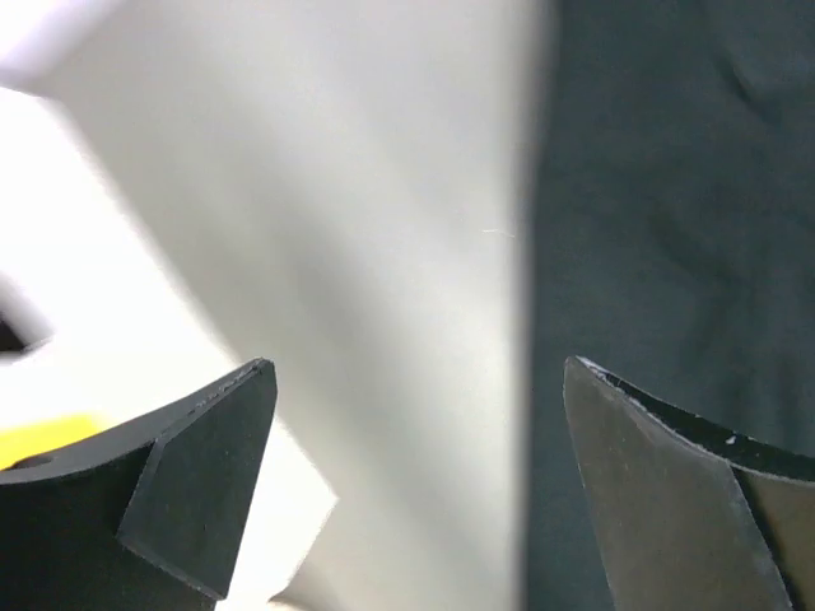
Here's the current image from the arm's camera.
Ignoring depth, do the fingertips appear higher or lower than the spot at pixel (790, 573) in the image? higher
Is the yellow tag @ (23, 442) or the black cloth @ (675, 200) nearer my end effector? yellow tag
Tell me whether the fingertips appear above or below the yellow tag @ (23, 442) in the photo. above
